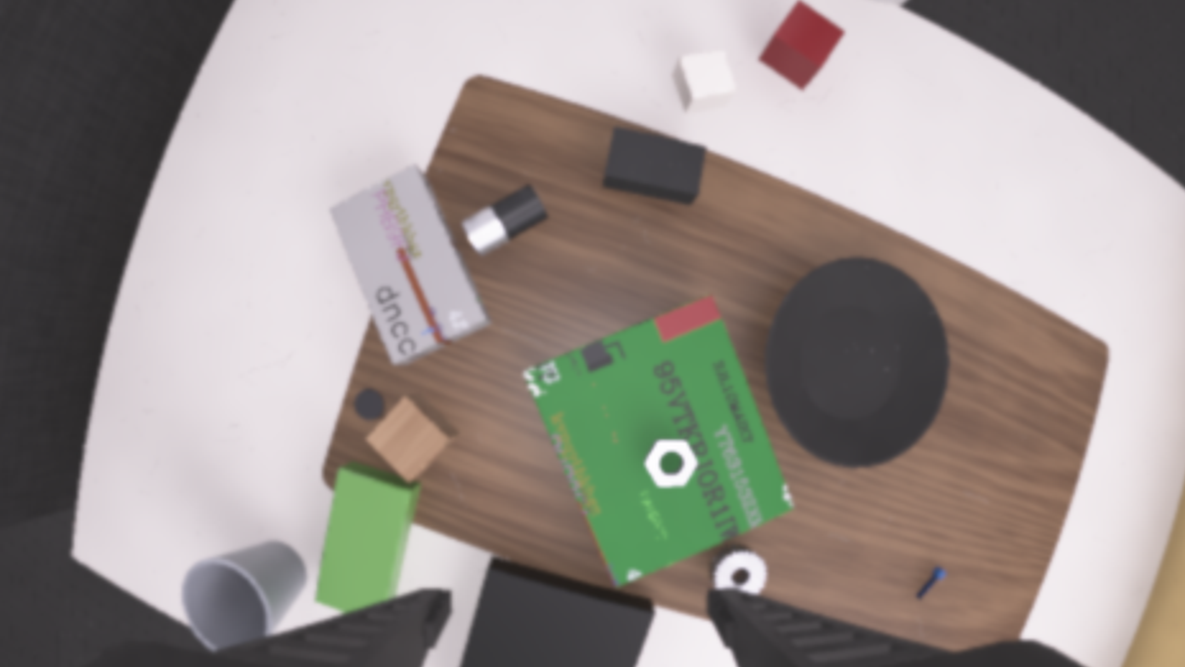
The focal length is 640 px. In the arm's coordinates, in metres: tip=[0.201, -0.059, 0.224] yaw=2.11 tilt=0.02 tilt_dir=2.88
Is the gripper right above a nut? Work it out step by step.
Nut: pixel (680, 471)
Where the gripper would land: (574, 447)
Offset right in the picture ~ 0.062 m
Offset up in the picture ~ -0.013 m
Picture right, in the arm's axes = (cos(yaw), sin(yaw)) = (cos(2.11), sin(2.11)) = (-0.513, 0.858)
Picture up, in the arm's axes = (-sin(yaw), cos(yaw)) = (-0.858, -0.513)
Move = offset right * picture right + offset up * picture up = 0.062 * (-0.513, 0.858) + (-0.013) * (-0.858, -0.513) = (-0.021, 0.060) m
Target = tip + move = (0.201, -0.059) + (-0.021, 0.060) = (0.180, 0.001) m
Length of the move = sqrt((-0.021)**2 + 0.060**2) = 0.064 m
Lined up (within 0.02 m)? 0.064 >= 0.02, so no
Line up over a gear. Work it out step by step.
Gear: pixel (736, 558)
Where the gripper would land: (574, 447)
Offset right in the picture ~ 0.106 m
Offset up in the picture ~ -0.076 m
Picture right, in the arm's axes = (cos(yaw), sin(yaw)) = (cos(2.11), sin(2.11)) = (-0.513, 0.858)
Picture up, in the arm's axes = (-sin(yaw), cos(yaw)) = (-0.858, -0.513)
Move = offset right * picture right + offset up * picture up = 0.106 * (-0.513, 0.858) + (-0.076) * (-0.858, -0.513) = (0.011, 0.130) m
Target = tip + move = (0.201, -0.059) + (0.011, 0.130) = (0.212, 0.071) m
Length of the move = sqrt(0.011**2 + 0.130**2) = 0.130 m
Lined up already (within 0.02 m)? 0.130 >= 0.02, so no
